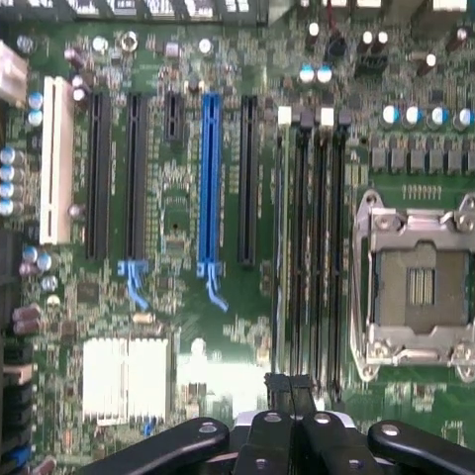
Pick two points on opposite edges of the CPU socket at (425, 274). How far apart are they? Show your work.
True span ≈ 8.4 cm
Edge pixels: (424, 364), (427, 210)
Apparent span = √((427 − 424)² + (364 − 210)²) = 154 px
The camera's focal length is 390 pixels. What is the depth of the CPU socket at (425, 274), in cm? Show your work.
Depth = focal length × true span ÷ apparent span = 390 × 8.4 ÷ 154 = 21.3 cm
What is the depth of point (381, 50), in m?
0.21
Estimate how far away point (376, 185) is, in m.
0.22
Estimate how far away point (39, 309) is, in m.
0.21
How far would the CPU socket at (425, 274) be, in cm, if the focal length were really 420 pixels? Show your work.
Depth = focal length × true span ÷ apparent span = 420 × 8.4 ÷ 154 = 22.9 cm
